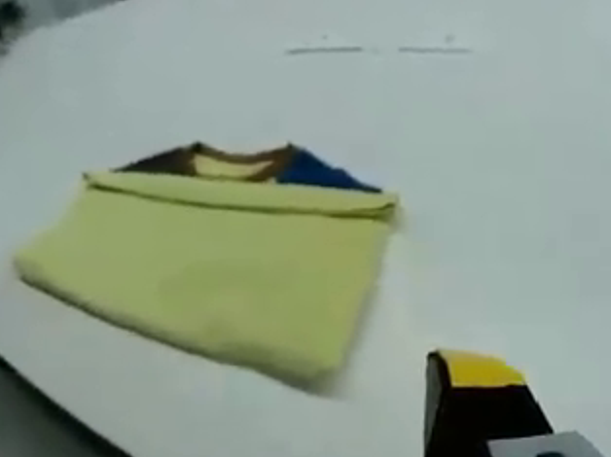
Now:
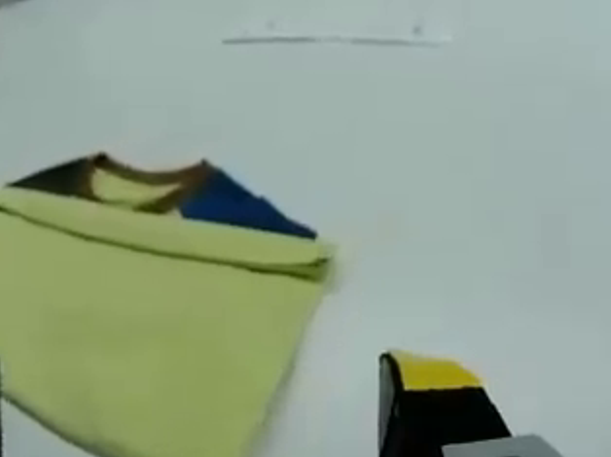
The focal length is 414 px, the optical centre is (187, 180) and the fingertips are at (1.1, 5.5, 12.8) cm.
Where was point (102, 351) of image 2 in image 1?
[224, 284]
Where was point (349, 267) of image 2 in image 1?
[410, 214]
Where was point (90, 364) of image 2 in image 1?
[215, 295]
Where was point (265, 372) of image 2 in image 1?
[354, 286]
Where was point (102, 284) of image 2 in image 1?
[216, 237]
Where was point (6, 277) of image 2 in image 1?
[128, 240]
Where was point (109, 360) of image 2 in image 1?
[232, 289]
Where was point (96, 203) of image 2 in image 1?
[199, 178]
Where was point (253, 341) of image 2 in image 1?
[344, 263]
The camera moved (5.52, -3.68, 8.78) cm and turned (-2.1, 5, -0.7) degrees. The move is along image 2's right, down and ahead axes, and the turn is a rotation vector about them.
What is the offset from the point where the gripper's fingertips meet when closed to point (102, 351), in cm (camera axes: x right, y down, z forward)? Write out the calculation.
Same point in image 1: (224, 284)
Lens distortion: too large to triangulate
Depth ≈ 24.2 cm
Right of the camera ≈ -5.4 cm
Down from the camera ≈ 10.8 cm
Offset = (right, down, depth) − fingertips = (-5.4, 10.8, 24.2) − (1.1, 5.5, 12.8) = (-6.5, 5.3, 11.4) cm
If I closed now, would that point be between the fingertips? no
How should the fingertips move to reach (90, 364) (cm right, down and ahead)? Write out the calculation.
Same point in image 1: (215, 295)
Lens distortion: too large to triangulate
Depth ≈ 23.6 cm
Right of the camera ≈ -6.1 cm
Down from the camera ≈ 11.5 cm
Offset = (right, down, depth) − fingertips = (-6.1, 11.5, 23.6) − (1.1, 5.5, 12.8) = (-7.2, 6.0, 10.8) cm
If I closed now, would that point be between the fingertips? no
